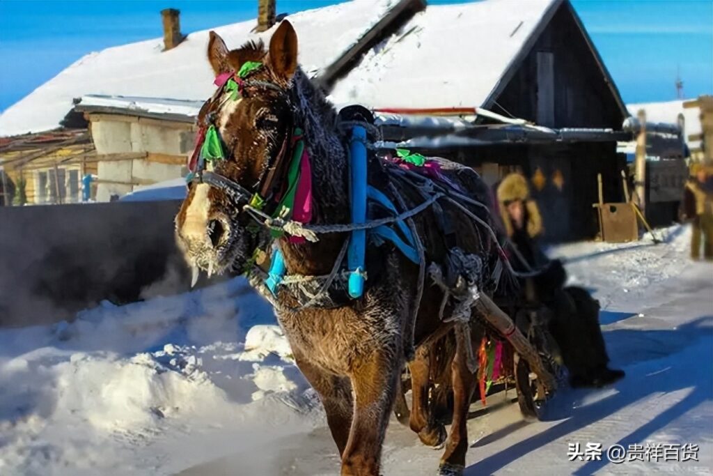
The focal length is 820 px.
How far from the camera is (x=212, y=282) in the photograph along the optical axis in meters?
9.81

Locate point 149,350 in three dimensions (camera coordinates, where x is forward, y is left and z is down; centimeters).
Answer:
(707, 178, 96)

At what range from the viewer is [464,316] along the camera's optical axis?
4453 mm

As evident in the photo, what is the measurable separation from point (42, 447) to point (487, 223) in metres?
3.03

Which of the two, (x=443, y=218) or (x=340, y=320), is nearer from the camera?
(x=340, y=320)

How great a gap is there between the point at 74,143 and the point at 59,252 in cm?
859

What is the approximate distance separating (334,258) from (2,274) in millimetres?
5245

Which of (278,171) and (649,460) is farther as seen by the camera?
(649,460)

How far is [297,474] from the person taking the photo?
476 cm

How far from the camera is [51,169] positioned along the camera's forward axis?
50.7 feet

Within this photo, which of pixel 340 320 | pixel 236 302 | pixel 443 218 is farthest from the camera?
pixel 236 302

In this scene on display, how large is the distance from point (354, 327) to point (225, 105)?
3.58ft

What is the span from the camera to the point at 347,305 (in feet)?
11.3

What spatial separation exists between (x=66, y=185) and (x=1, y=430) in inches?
445

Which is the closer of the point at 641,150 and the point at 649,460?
the point at 649,460

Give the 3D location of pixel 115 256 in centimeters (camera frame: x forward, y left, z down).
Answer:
(891, 260, 20)

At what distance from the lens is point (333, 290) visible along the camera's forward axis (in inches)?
133

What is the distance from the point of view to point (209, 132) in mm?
2918

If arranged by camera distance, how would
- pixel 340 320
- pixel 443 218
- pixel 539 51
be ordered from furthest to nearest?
pixel 539 51 > pixel 443 218 > pixel 340 320

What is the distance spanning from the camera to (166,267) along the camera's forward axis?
30.7 feet

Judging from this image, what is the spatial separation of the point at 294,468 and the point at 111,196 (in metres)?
9.02

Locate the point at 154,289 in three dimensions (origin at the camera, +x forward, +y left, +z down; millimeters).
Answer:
(9211, 2257, 577)

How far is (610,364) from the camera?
728cm
